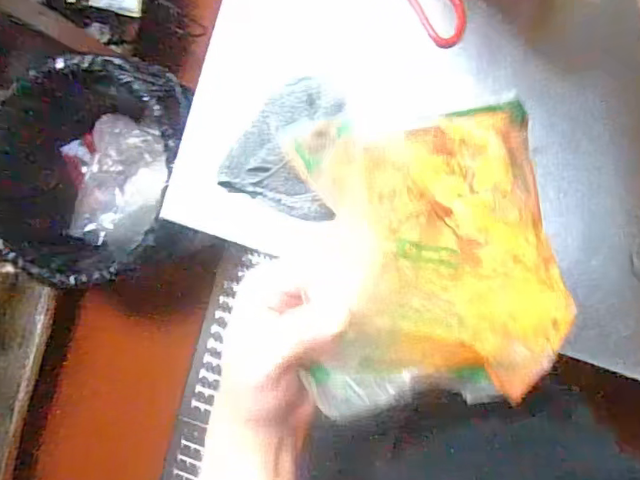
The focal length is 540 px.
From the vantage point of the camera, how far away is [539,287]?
367mm

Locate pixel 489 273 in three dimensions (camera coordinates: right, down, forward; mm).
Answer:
(112, 22, 350)

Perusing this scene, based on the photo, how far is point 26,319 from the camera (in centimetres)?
140.6

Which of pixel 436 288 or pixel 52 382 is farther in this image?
pixel 52 382

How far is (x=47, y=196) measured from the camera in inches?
48.05

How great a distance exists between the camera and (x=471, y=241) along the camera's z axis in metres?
0.349

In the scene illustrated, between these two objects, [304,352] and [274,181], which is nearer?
[304,352]

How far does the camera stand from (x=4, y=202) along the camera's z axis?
1186mm

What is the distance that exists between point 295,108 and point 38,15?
2.984 ft

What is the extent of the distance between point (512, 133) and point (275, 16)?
0.340m

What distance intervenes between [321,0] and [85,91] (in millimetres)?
801

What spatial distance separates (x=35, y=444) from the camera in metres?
1.510

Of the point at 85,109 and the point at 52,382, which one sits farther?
the point at 52,382

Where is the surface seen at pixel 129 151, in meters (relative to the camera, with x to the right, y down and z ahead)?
(-0.450, -0.209, 1.278)

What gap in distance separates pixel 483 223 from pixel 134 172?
1.086 meters

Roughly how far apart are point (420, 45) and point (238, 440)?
1.547 feet

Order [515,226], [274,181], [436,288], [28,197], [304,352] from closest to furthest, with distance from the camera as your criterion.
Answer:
[304,352] → [436,288] → [515,226] → [274,181] → [28,197]

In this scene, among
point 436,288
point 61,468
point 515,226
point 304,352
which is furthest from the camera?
point 61,468

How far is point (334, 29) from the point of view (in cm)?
61.8

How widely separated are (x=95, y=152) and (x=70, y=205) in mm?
135

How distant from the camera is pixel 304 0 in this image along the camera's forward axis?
0.615 meters

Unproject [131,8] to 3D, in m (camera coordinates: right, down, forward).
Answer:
(-0.420, -0.518, 1.209)

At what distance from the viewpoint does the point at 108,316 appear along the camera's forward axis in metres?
1.458
